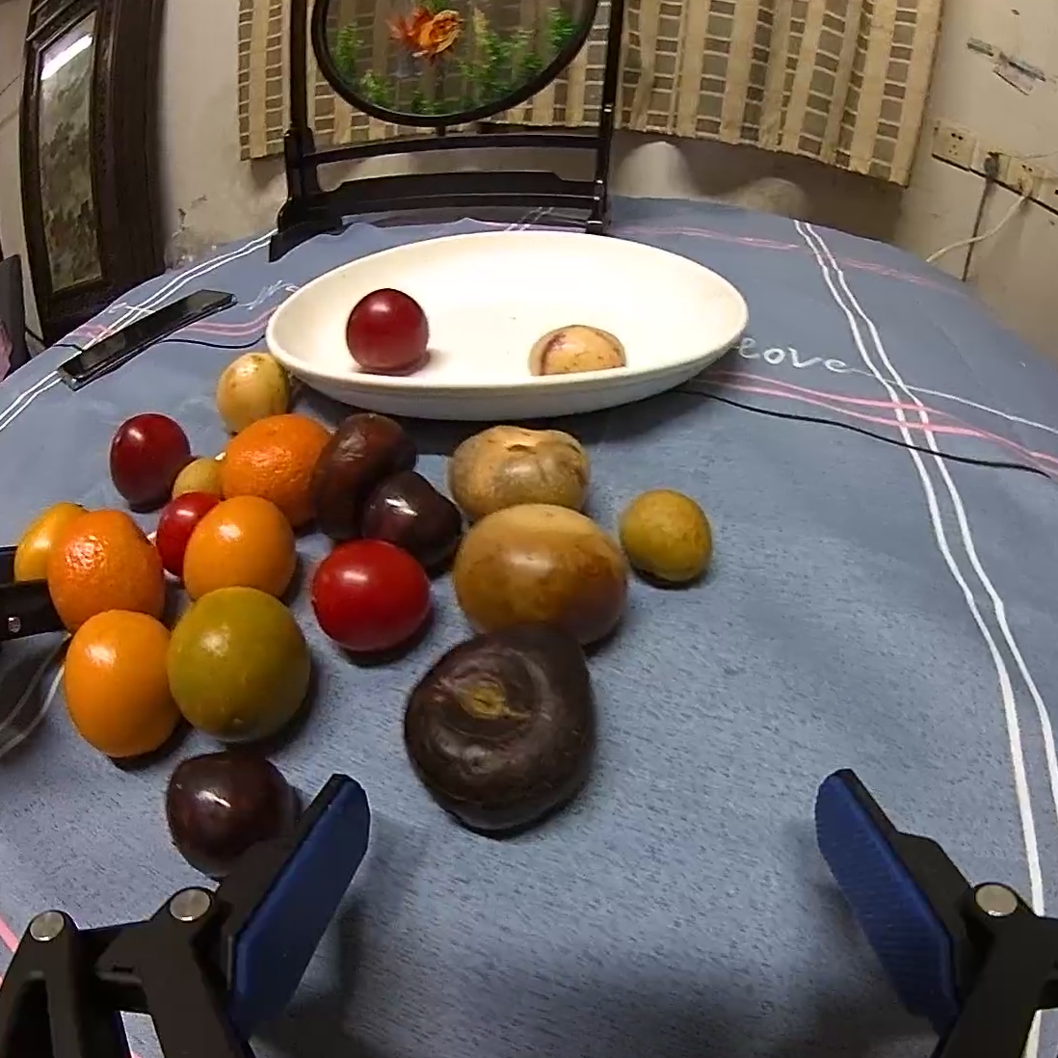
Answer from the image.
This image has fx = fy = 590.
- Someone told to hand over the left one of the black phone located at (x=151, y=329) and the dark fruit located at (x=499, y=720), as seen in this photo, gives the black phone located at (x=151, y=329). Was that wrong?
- No
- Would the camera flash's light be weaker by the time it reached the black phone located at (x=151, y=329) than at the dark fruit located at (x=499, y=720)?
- Yes
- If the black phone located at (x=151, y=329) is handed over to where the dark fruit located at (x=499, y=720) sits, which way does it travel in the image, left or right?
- Right
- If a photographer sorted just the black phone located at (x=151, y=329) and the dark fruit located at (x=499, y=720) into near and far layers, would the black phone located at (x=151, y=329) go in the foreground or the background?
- The background
